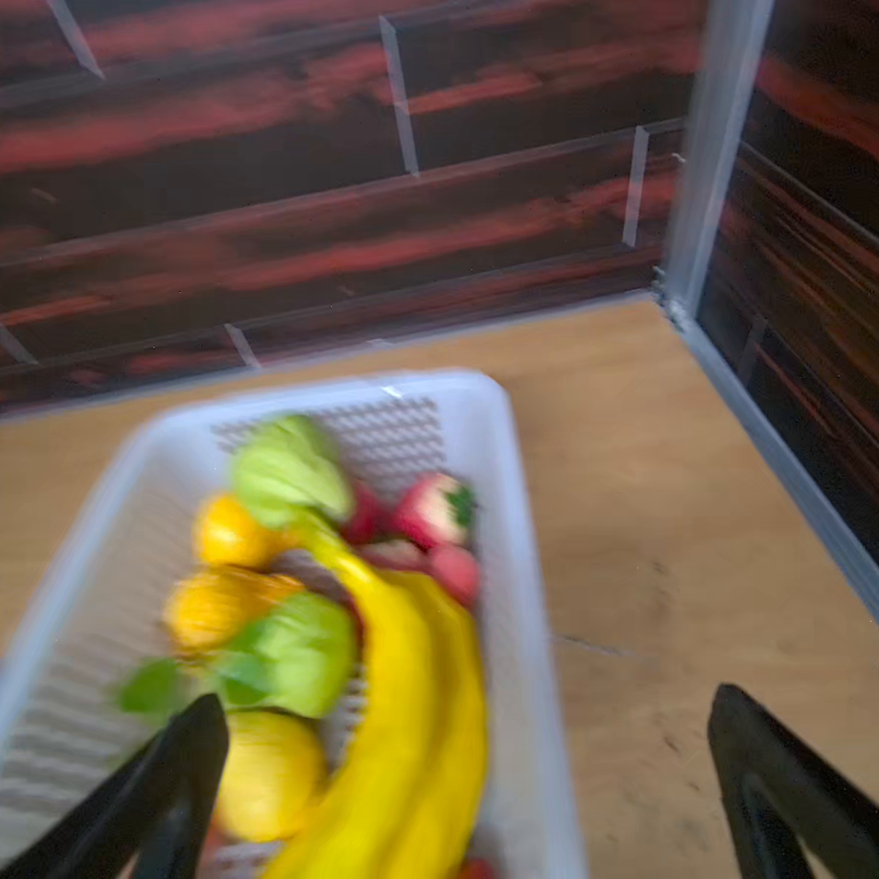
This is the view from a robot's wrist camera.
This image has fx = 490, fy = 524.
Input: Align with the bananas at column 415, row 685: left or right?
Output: left
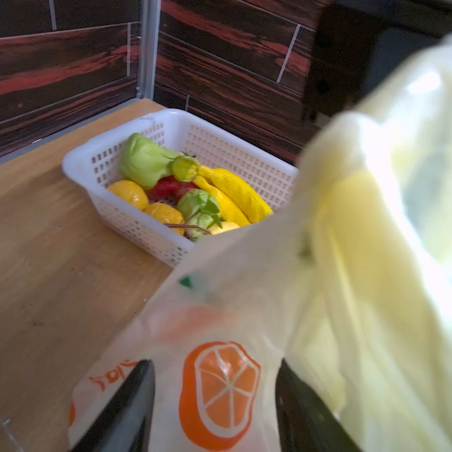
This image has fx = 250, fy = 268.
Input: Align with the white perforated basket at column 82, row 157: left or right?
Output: left
